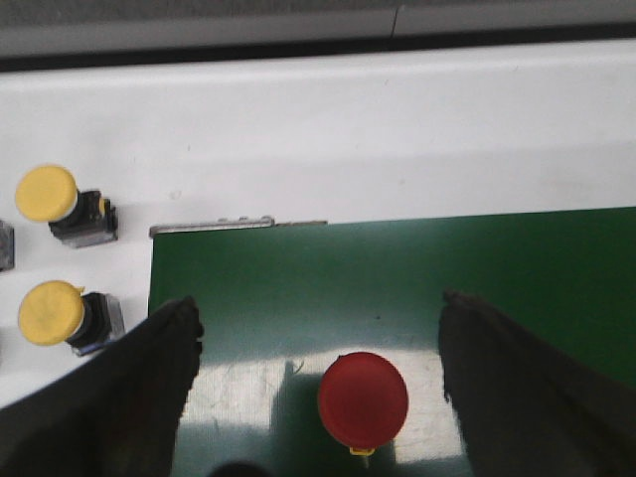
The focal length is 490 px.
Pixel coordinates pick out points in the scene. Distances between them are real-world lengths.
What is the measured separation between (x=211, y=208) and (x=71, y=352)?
14.1cm

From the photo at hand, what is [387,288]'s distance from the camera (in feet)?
0.955

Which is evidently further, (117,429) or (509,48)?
(509,48)

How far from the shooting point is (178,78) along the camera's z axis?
0.419 meters

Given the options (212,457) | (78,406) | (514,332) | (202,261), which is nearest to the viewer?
(78,406)

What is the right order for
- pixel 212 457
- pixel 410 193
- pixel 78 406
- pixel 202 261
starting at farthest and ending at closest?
pixel 410 193, pixel 202 261, pixel 212 457, pixel 78 406

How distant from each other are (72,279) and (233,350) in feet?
0.522

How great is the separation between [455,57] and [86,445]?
416 millimetres

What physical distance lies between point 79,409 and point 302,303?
225 mm

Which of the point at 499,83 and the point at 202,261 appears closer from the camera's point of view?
the point at 202,261

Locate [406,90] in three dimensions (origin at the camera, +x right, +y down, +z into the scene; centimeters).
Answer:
(7.4, -10.5, 40.9)

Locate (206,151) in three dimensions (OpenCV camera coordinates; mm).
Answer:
(-92, -53, 396)

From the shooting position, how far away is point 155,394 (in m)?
0.090

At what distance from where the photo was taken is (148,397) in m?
0.087

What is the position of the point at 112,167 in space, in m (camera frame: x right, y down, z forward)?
(-0.166, -0.039, 0.394)

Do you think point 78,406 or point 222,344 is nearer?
point 78,406

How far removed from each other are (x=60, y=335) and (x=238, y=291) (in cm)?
10.3

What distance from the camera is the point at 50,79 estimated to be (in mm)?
420

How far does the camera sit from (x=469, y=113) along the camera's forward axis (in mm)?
401

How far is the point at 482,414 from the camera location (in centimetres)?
9.4

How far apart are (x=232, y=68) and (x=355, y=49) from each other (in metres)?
0.108

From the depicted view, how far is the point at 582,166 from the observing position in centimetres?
38.2

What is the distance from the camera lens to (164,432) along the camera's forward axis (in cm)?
9.3
